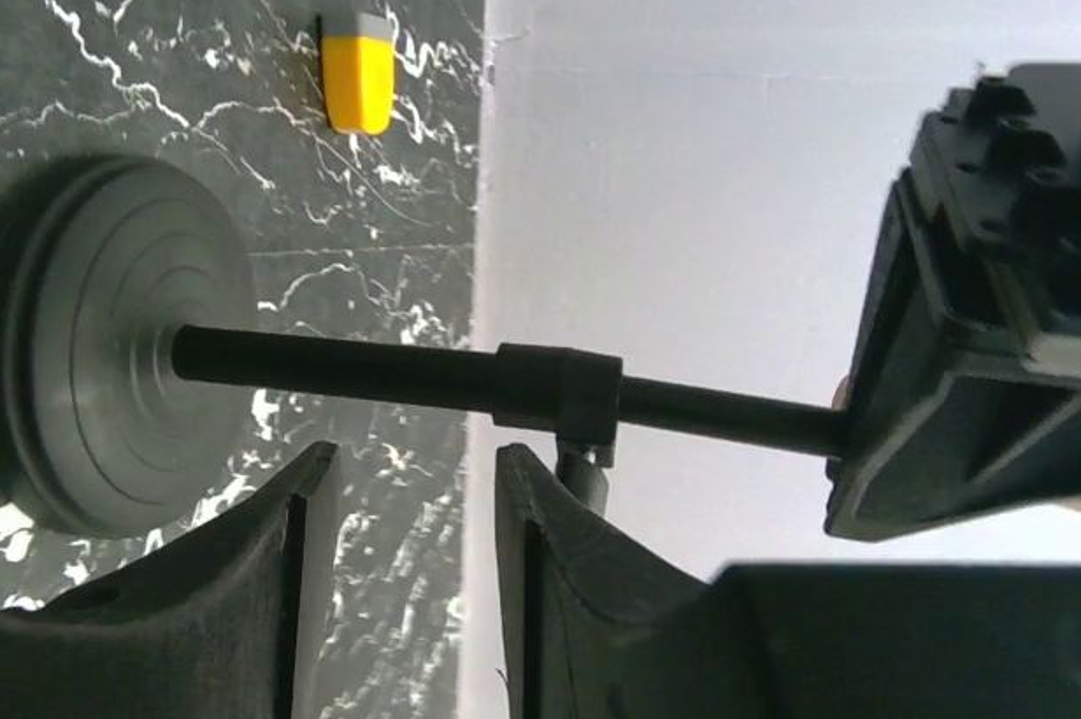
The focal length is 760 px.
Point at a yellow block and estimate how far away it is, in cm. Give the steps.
Location: (357, 51)
Endpoints: (358, 14), (358, 132)
Span in pixels = 132 - 14 = 118 px
Real span ~ 5.0 cm
Distance from the camera = focal length * real span / span in pixels = 760 * 5.0 / 118 = 32.2 cm
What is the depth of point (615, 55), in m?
0.642
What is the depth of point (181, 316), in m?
0.223
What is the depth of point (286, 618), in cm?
10.3
